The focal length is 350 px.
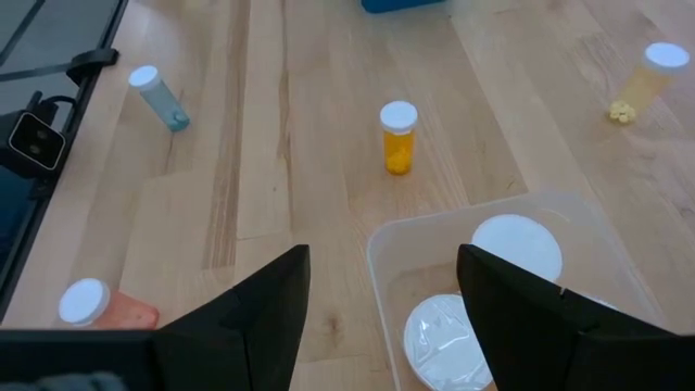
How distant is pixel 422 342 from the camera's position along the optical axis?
0.172 m

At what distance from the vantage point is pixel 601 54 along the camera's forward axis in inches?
13.21

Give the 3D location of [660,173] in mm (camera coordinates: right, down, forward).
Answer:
(237, -18, 265)

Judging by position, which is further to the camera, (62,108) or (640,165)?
(62,108)

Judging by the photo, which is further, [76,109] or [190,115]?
[76,109]

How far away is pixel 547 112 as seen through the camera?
30.8cm

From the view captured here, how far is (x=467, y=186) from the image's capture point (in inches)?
10.99

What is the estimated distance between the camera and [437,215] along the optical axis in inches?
10.43

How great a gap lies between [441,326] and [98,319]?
7.75 inches

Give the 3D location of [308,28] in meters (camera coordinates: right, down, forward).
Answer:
(-0.048, -0.199, 0.413)

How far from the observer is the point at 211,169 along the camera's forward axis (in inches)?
12.55

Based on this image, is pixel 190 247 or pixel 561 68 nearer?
pixel 190 247

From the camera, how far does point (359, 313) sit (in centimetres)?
23.8

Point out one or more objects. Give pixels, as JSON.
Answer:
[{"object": "clear bin", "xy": [495, 234]}]

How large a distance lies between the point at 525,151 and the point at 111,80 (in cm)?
45.2

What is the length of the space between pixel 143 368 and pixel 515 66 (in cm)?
38.5

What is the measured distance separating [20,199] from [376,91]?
0.360 meters

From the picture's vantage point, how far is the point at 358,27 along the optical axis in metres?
0.403
